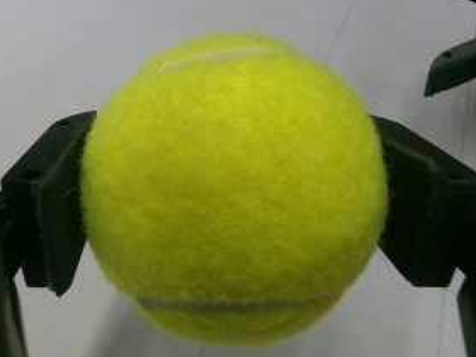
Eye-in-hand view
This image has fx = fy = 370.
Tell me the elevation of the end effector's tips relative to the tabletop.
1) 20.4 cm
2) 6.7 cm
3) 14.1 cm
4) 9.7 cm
2)
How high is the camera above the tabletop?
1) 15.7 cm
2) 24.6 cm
1)
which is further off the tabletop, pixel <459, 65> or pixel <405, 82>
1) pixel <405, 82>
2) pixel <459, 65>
2)
